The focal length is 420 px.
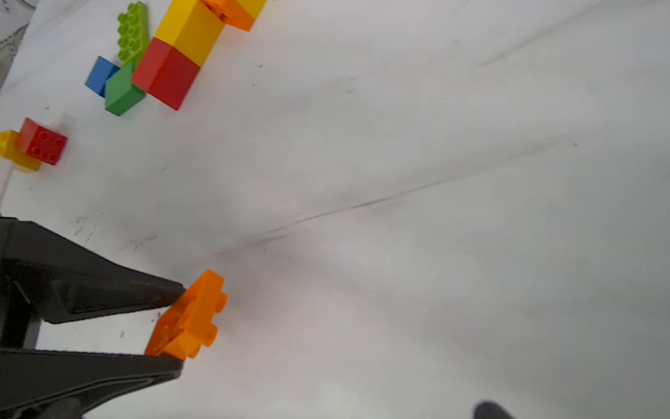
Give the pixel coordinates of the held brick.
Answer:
(189, 318)

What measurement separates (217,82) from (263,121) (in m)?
0.067

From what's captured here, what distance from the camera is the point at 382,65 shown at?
0.801ft

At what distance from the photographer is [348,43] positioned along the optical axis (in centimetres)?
26.0

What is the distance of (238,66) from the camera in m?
0.304

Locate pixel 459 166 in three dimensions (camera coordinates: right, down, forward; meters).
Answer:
(0.057, -0.020, 0.209)

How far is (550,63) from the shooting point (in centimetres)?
20.3

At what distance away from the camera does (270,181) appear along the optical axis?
0.261m

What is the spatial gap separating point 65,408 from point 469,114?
19.7 centimetres

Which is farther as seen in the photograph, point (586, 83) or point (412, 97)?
point (412, 97)

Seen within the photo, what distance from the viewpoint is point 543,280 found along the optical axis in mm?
182

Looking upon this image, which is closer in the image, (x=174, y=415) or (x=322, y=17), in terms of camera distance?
(x=174, y=415)

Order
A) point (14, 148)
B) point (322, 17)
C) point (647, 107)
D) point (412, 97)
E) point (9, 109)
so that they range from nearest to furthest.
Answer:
point (647, 107) → point (412, 97) → point (322, 17) → point (14, 148) → point (9, 109)

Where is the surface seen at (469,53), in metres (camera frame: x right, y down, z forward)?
(0.066, -0.074, 0.222)

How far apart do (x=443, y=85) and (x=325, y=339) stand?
0.136 meters

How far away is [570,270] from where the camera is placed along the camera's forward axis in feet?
0.588

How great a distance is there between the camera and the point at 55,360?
144mm

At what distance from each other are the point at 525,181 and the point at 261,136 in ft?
0.516
